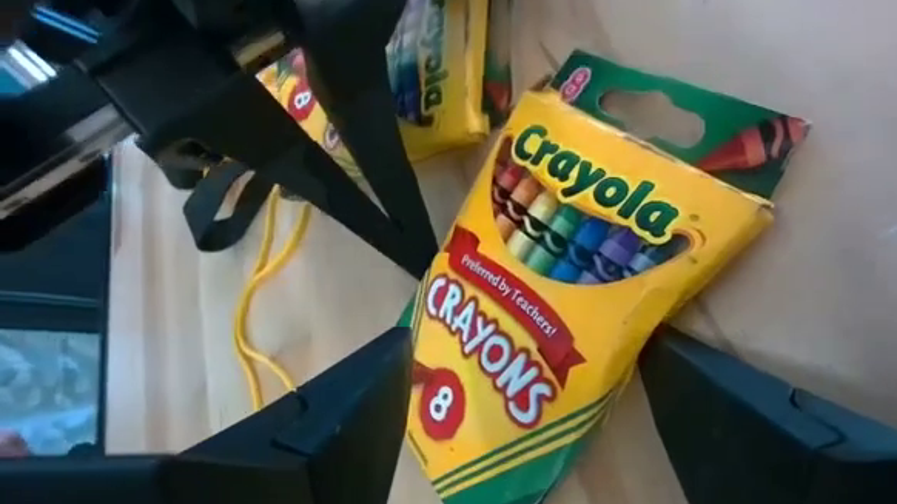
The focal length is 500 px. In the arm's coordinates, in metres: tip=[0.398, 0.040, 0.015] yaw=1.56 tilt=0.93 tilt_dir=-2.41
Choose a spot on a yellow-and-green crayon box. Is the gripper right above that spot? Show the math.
Yellow-and-green crayon box: at (597, 230)
Spot straight below the gripper: (547, 355)
Error right in the image ≈ 0.013 m
Error up in the image ≈ 0.026 m
Image right, in the arm's axes = (cos(yaw), sin(yaw)) = (cos(1.56), sin(1.56)) = (0.011, 1.000)
Image up, in the arm's axes = (-sin(yaw), cos(yaw)) = (-1.000, 0.011)
Move = error right × image right + error up × image up = 0.013 × (0.011, 1.000) + 0.026 × (-1.000, 0.011) = (-0.026, 0.013) m
New position = tip + move = (0.398, 0.040) + (-0.026, 0.013) = (0.372, 0.053) m
Distance to move = √((-0.026)² + 0.013²) = 0.029 m
Lined up (within 0.02 m)? 0.029 ≥ 0.02, so no
